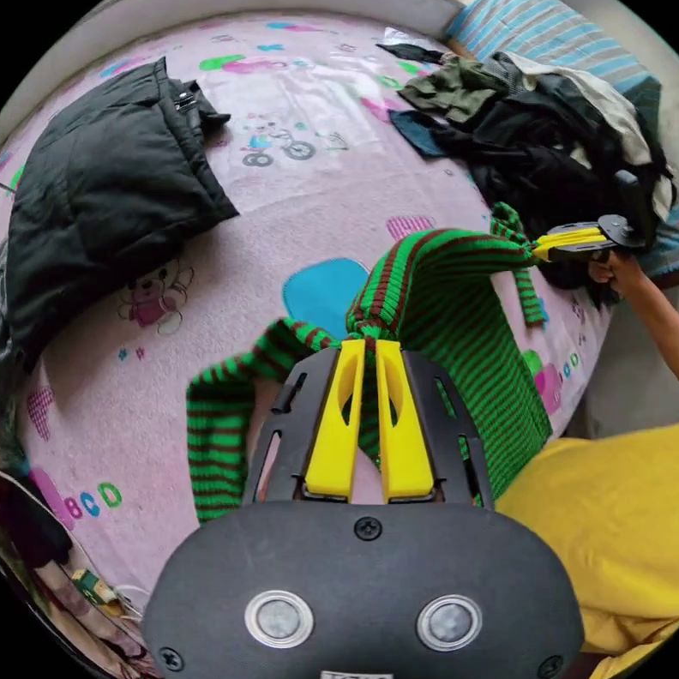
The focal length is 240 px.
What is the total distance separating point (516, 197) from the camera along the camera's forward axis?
1.374 ft

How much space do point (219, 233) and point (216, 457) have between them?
27.4cm

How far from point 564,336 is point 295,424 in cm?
69.5

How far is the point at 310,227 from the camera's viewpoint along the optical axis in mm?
314

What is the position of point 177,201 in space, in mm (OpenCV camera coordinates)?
(-180, -150, 206)

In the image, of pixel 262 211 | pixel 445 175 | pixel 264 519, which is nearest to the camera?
pixel 264 519

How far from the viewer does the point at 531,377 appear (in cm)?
37.2

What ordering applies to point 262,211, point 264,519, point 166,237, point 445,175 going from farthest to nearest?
point 445,175, point 262,211, point 166,237, point 264,519

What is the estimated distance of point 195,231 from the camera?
0.23 metres

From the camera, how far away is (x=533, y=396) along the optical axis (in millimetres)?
371

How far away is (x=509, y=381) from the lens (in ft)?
1.14

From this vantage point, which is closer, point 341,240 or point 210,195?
point 210,195

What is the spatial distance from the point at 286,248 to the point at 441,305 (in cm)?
22.8

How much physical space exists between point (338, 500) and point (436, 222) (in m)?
0.43

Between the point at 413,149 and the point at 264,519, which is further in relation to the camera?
the point at 413,149

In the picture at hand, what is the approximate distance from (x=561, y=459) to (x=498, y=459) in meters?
0.14

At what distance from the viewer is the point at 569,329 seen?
0.46 metres

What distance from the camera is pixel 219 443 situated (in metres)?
0.23

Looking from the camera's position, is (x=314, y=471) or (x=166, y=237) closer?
(x=314, y=471)

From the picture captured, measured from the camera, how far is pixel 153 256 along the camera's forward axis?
224 mm

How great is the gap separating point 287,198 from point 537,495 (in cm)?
60.6

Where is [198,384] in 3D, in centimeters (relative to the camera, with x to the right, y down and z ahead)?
(-15.3, 4.7, 23.4)

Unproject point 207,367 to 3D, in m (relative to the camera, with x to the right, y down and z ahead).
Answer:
(-0.155, 0.031, 0.258)
